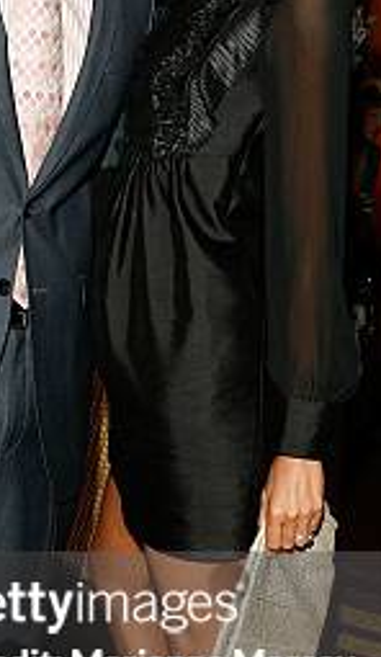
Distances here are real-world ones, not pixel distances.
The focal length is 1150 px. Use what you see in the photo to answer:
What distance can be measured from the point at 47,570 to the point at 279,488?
508mm

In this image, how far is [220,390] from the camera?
183 cm

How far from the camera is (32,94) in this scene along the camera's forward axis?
1.73m

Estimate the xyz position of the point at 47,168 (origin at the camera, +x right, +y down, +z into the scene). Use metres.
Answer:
(-0.21, -0.24, 1.72)

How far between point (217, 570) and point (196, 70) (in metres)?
0.80

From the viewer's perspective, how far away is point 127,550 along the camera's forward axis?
6.98ft

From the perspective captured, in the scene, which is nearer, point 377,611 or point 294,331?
point 294,331

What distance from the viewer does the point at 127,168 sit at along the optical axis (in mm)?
1861

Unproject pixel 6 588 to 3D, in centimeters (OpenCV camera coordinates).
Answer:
(-31, 44, 190)

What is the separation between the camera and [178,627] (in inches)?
77.8

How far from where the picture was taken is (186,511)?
1880mm

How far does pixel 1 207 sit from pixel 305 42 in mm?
490

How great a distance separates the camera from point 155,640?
84.5 inches

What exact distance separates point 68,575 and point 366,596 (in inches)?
68.5

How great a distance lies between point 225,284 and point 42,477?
1.45ft

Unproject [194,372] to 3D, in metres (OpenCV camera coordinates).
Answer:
(0.01, 0.07, 1.82)

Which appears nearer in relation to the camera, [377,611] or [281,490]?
[281,490]

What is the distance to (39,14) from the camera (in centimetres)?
173

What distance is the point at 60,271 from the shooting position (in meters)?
1.81

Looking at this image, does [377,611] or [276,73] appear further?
[377,611]

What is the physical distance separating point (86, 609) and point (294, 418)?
1.55 metres
